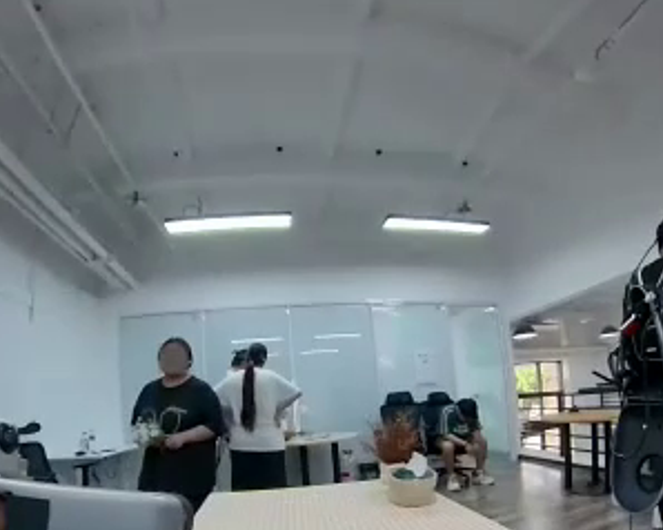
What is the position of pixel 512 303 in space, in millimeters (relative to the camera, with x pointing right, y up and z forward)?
(2668, -448, 4661)

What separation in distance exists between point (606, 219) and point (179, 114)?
4.34 m

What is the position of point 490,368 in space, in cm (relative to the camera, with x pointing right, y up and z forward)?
(229.7, -136.0, 438.3)

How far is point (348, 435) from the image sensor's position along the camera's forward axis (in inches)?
118.70

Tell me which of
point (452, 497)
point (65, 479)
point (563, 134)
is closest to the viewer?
point (65, 479)

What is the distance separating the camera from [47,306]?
100.74 inches

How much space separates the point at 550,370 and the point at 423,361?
2.88m

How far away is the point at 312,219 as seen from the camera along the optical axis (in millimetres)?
4536

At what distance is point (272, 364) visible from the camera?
12.267 feet

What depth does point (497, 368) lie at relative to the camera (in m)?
4.41

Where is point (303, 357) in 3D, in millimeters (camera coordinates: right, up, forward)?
(-330, -1070, 3838)

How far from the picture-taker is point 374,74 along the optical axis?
9.456 feet

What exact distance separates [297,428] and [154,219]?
2.68m

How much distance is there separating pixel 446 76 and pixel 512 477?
13.428 ft

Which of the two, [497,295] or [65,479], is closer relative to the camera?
[65,479]

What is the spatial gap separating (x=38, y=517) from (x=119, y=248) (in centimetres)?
451.3

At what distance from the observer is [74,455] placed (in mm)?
2050

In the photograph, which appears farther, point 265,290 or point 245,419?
point 265,290

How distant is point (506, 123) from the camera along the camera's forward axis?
11.122ft

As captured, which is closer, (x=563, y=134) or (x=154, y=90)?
(x=154, y=90)

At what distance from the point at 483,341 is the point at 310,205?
3.02 metres

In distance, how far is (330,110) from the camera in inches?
125.96

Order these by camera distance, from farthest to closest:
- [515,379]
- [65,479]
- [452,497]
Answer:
[515,379] > [452,497] > [65,479]
